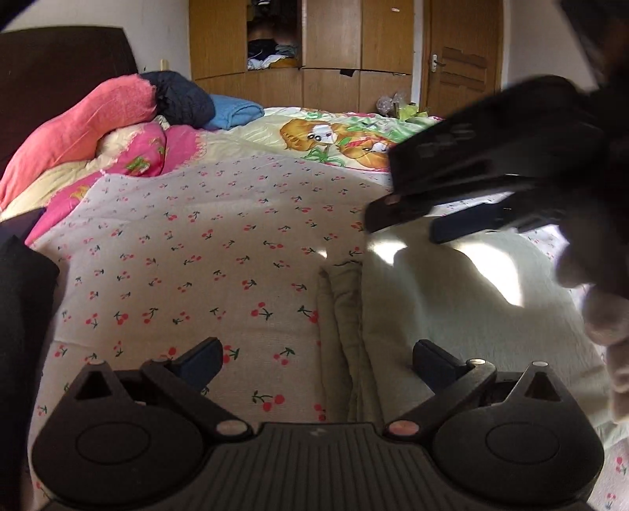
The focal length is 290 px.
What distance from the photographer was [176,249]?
268 millimetres

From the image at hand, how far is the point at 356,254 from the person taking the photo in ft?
0.855

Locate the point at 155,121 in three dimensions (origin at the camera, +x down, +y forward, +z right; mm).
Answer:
(-457, 708, -489)

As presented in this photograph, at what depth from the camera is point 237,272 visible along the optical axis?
23.6cm

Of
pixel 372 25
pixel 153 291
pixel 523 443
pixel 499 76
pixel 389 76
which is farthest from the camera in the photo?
pixel 499 76

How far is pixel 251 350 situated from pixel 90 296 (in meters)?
0.173

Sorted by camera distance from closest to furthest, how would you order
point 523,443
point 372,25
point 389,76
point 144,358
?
point 523,443 → point 144,358 → point 372,25 → point 389,76

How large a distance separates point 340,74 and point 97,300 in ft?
7.040

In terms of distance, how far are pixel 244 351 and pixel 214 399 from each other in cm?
3.8

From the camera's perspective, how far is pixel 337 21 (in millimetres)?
1462

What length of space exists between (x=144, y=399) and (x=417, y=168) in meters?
0.136

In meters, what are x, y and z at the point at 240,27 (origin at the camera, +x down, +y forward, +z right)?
(-1.756, 1.498, -0.546)

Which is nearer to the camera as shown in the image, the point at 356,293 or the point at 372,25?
the point at 356,293

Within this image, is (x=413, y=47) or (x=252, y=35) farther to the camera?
(x=252, y=35)

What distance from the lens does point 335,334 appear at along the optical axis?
18.6 cm

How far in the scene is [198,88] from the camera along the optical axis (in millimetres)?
657

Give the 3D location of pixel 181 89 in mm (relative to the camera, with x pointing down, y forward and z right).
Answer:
(-497, 619, -367)

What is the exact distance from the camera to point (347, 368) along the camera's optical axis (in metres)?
0.167

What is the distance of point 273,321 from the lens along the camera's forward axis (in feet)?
0.644

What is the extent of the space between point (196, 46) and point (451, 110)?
2350 millimetres

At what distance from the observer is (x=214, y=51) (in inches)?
62.95

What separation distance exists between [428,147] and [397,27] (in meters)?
2.267

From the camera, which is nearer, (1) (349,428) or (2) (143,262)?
(1) (349,428)
